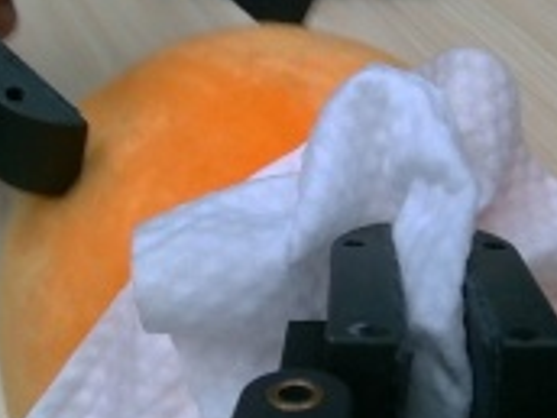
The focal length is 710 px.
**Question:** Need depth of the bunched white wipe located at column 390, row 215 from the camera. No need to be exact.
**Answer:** about 4 inches

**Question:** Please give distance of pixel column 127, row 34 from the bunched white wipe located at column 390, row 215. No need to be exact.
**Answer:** about 10 inches

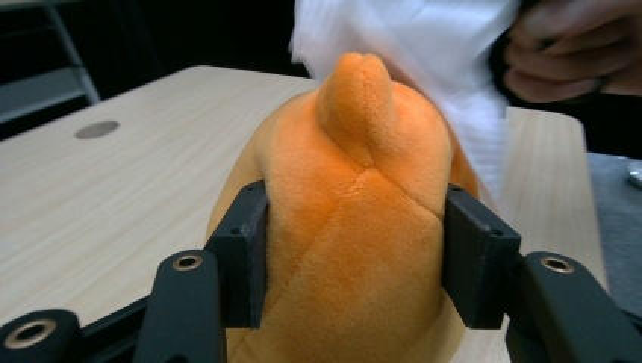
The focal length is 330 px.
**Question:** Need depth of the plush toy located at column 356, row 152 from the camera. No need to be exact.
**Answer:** about 3 inches

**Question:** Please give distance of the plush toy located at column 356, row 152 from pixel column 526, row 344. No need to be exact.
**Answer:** about 2 inches

